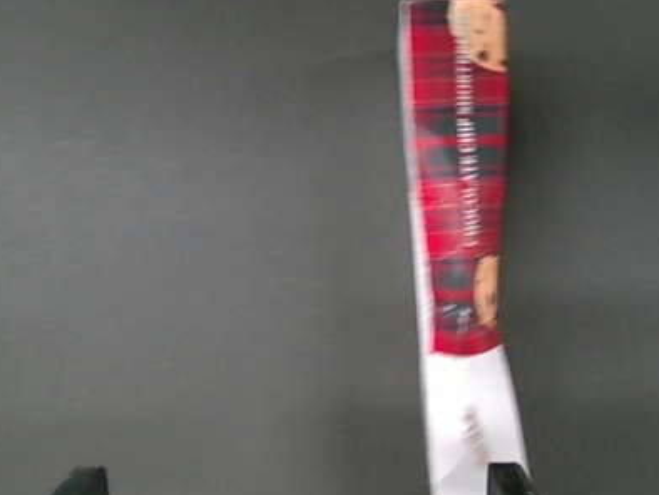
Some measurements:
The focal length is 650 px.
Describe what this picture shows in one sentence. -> A red and white package of chocolate chip shortbread lies on a plain dark grey surface, with the dark tips of a gripper at the bottom edge.
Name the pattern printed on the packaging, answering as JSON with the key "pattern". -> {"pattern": "tartan"}
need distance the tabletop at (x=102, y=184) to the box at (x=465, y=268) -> The tabletop at (x=102, y=184) and the box at (x=465, y=268) are 20.8cm apart.
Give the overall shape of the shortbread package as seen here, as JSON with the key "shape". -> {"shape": "long and narrow"}
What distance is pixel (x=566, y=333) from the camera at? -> The camera sees pixel (x=566, y=333) at a depth of 35.9cm.
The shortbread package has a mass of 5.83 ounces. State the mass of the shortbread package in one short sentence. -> The shortbread package has a mass of 5.83 ounces.
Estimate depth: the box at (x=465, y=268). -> Measured from the camera, the box at (x=465, y=268) is 27.1cm away.
